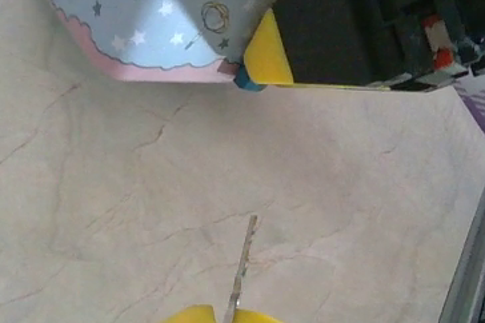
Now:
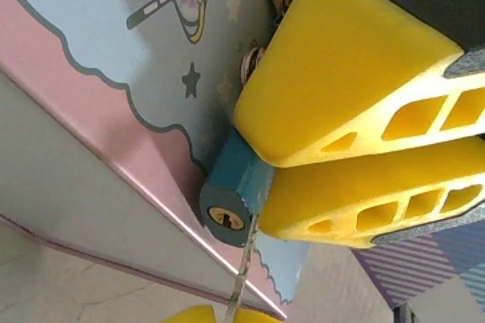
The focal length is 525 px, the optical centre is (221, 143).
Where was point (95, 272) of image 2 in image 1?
hidden
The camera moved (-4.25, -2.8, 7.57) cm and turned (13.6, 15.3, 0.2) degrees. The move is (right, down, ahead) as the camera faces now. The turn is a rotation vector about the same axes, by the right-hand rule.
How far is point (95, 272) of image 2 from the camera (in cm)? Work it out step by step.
Same point in image 1: hidden, so can't triangulate
Depth by eye: about 25.3 cm
